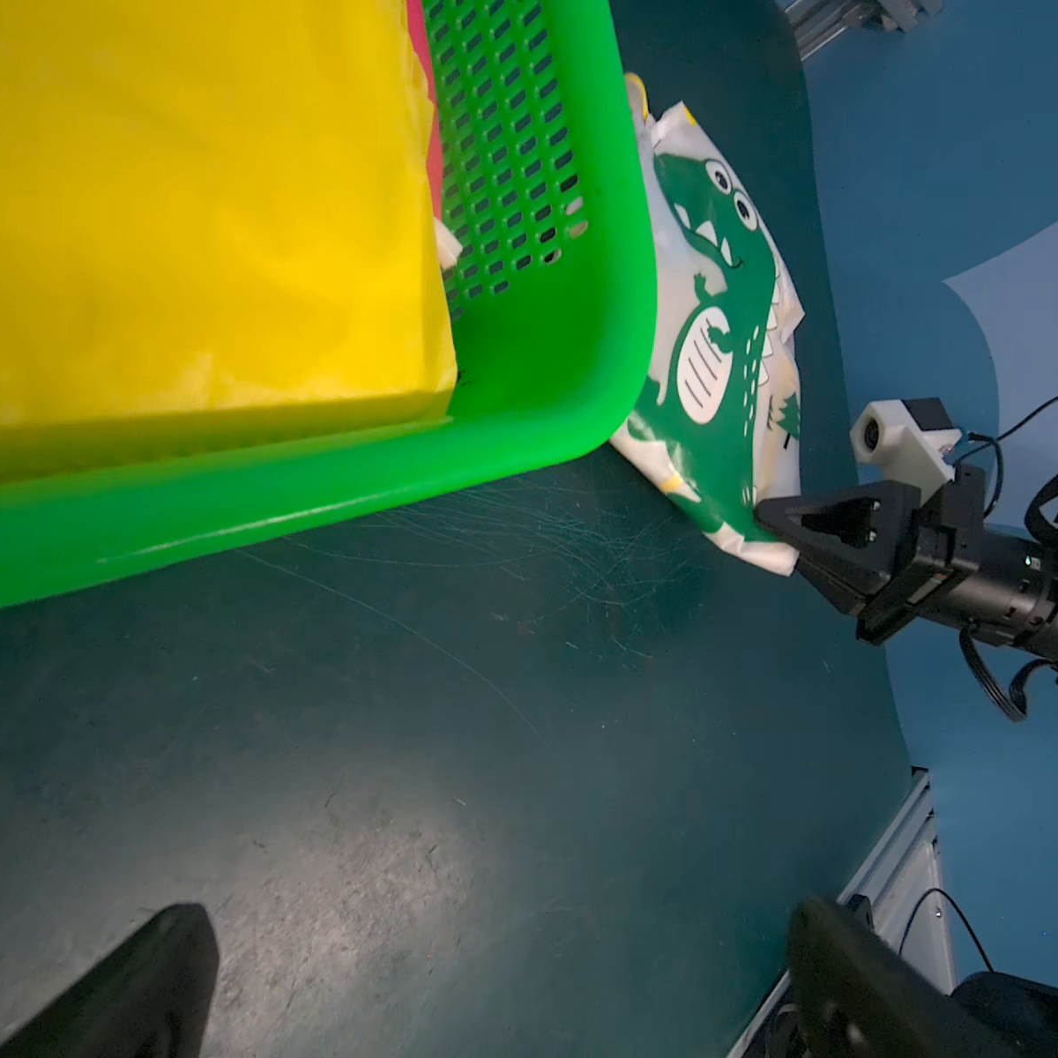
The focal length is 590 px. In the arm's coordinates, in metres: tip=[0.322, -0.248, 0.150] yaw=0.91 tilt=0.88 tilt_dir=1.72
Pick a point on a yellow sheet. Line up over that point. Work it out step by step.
Yellow sheet: pixel (49, 233)
Where the gripper would land: (245, 748)
Gap right in the picture ≈ -0.065 m
Gap up in the picture ≈ 0.105 m
Picture right, in the arm's axes = (cos(yaw), sin(yaw)) = (cos(0.91), sin(0.91)) = (0.614, 0.790)
Picture up, in the arm's axes = (-sin(yaw), cos(yaw)) = (-0.790, 0.614)
Move = gap right × picture right + gap up × picture up = -0.065 × (0.614, 0.790) + 0.105 × (-0.790, 0.614) = (-0.123, 0.013) m
New position = tip + move = (0.322, -0.248) + (-0.123, 0.013) = (0.199, -0.235) m
Length of the move = √((-0.123)² + 0.013²) = 0.124 m
Lined up before moving (within 0.02 m)? 0.124 ≥ 0.02, so no
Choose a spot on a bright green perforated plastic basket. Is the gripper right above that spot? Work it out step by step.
Bright green perforated plastic basket: pixel (531, 41)
Where the gripper would land: (245, 748)
Gap right in the picture ≈ 0.053 m
Gap up in the picture ≈ 0.219 m
Picture right, in the arm's axes = (cos(yaw), sin(yaw)) = (cos(0.91), sin(0.91)) = (0.614, 0.790)
Picture up, in the arm's axes = (-sin(yaw), cos(yaw)) = (-0.790, 0.614)
Move = gap right × picture right + gap up × picture up = 0.053 × (0.614, 0.790) + 0.219 × (-0.790, 0.614) = (-0.140, 0.176) m
New position = tip + move = (0.322, -0.248) + (-0.140, 0.176) = (0.182, -0.072) m
Length of the move = √((-0.140)² + 0.176²) = 0.225 m
Lined up (within 0.02 m)? 0.225 ≥ 0.02, so no
